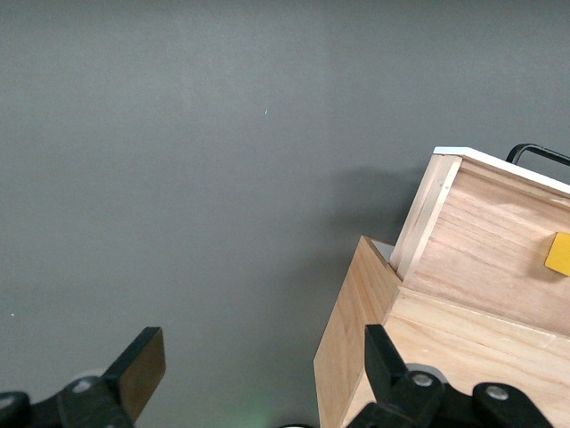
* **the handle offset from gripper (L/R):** Right: 0.281 meters
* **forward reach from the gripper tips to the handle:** 0.250 meters
